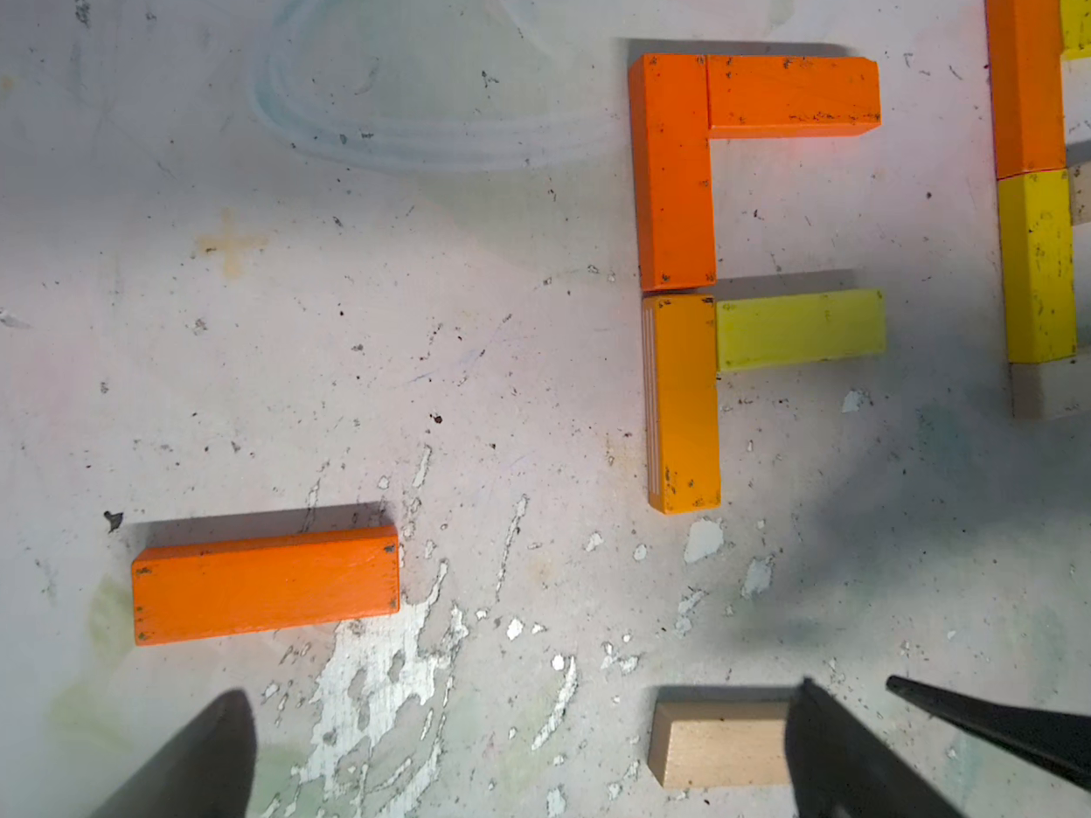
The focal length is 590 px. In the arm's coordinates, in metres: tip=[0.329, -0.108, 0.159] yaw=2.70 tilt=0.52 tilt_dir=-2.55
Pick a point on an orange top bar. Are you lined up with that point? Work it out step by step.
Orange top bar: pixel (1024, 5)
Going straight down, the gripper lands at: (416, 490)
Error right in the picture ≈ 0.290 m
Error up in the picture ≈ 0.206 m
Picture right, in the arm's axes = (cos(yaw), sin(yaw)) = (cos(2.70), sin(2.70)) = (-0.904, 0.427)
Picture up, in the arm's axes = (-sin(yaw), cos(yaw)) = (-0.427, -0.904)
Move = error right × picture right + error up × picture up = 0.290 × (-0.904, 0.427) + 0.206 × (-0.427, -0.904) = (-0.350, -0.062) m
Target = tip + move = (0.329, -0.108) + (-0.350, -0.062) = (-0.021, -0.170) m
Length of the move = √((-0.350)² + (-0.062)²) = 0.355 m
Lined up (within 0.02 m)? 0.355 ≥ 0.02, so no
